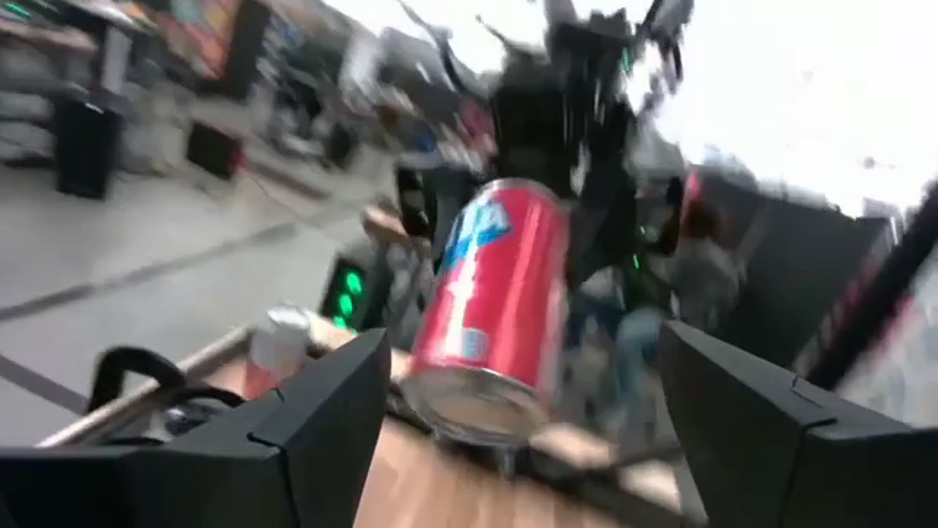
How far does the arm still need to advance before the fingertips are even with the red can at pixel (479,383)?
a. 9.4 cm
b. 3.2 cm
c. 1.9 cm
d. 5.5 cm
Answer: d
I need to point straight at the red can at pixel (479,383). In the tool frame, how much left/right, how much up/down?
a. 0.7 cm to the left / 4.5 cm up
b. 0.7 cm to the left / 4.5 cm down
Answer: b
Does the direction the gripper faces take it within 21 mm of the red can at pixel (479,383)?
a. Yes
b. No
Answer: b
